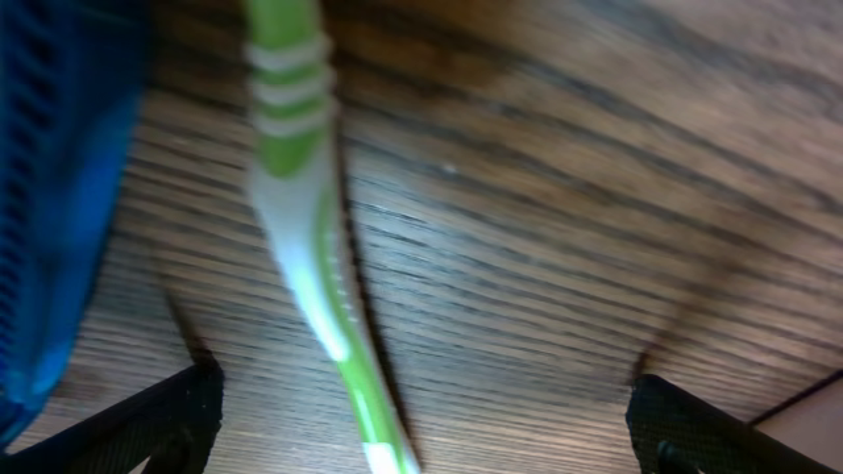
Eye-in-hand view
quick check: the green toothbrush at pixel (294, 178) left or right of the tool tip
left
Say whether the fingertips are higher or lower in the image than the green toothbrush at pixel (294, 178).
lower
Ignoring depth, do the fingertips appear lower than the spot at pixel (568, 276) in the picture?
yes
